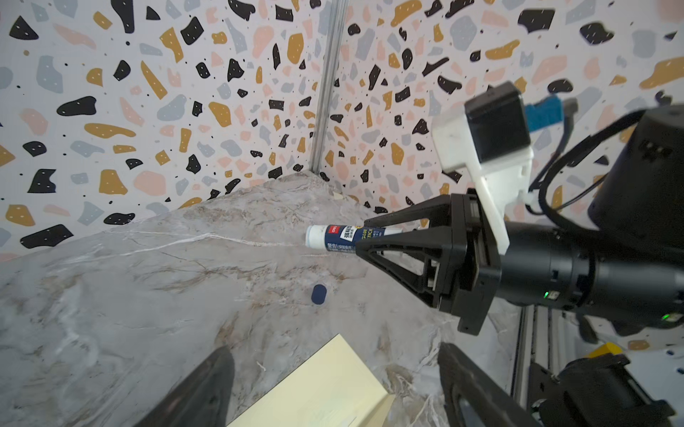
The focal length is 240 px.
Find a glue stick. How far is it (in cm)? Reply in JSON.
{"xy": [331, 237], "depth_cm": 22.7}
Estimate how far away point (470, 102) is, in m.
0.134
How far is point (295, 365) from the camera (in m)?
0.354
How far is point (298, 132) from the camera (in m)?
0.763
